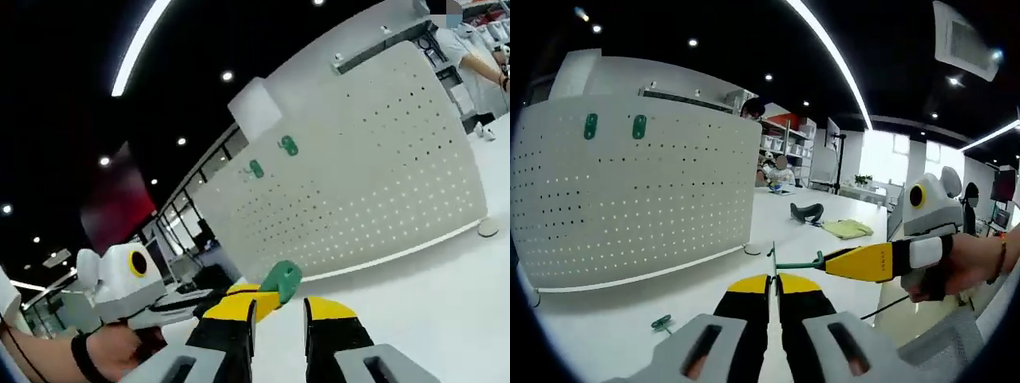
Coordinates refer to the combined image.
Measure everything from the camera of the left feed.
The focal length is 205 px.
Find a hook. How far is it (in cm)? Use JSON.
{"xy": [280, 279], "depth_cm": 15.3}
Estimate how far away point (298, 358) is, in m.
0.272
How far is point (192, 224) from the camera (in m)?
5.525
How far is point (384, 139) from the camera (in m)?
0.312
